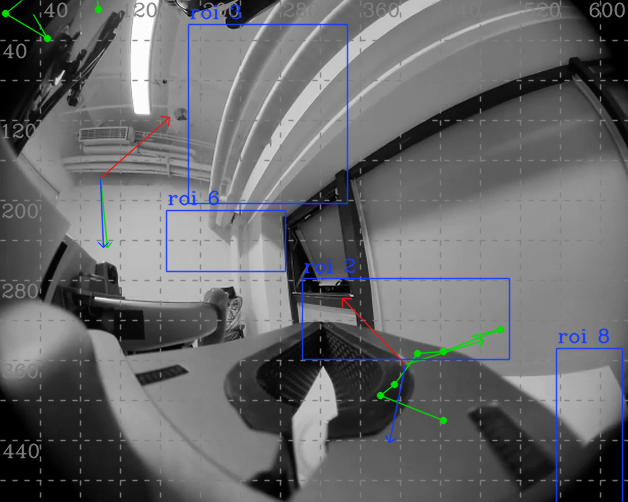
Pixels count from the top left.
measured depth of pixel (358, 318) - 0.9 meters
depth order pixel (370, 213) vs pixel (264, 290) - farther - pixel (264, 290)
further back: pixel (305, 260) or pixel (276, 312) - pixel (305, 260)
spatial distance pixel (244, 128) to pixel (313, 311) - 2.6 meters
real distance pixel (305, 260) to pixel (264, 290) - 0.6 meters
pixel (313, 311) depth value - 1.4 meters
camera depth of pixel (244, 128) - 1.8 meters
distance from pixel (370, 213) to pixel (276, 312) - 1.3 meters
